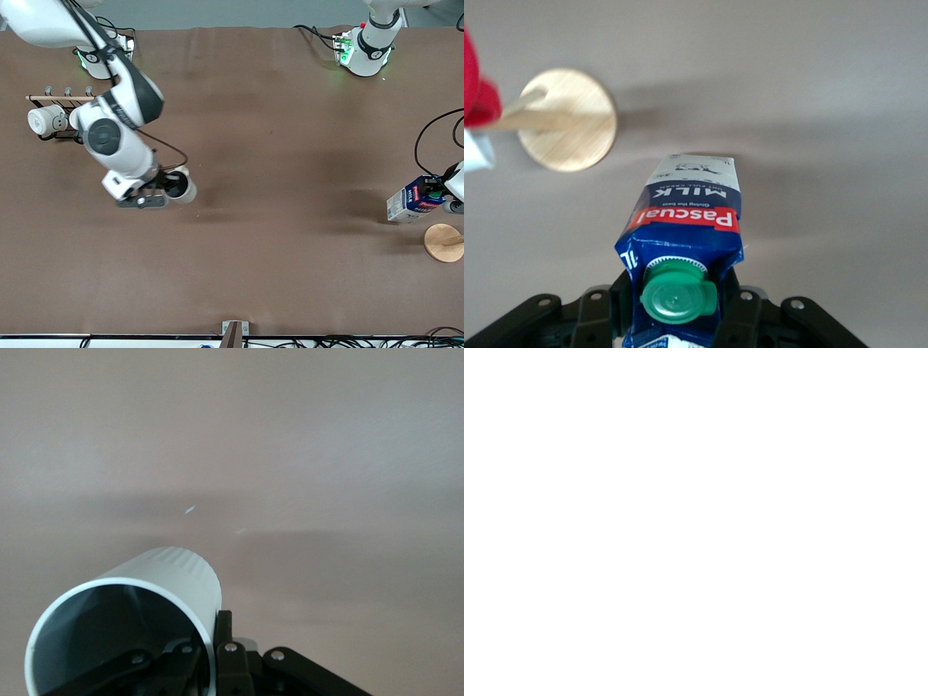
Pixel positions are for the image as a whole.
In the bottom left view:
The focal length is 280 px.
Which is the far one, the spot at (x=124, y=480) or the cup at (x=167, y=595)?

The spot at (x=124, y=480) lies farther out.

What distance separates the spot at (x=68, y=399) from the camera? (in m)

It's about 0.310 m away.

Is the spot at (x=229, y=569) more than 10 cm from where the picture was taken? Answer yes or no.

yes

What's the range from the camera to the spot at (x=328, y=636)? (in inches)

It's about 13.0 in away.

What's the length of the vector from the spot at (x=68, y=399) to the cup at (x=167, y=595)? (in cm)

~29.2 cm

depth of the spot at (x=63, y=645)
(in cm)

The camera is 14.7 cm from the spot at (x=63, y=645).

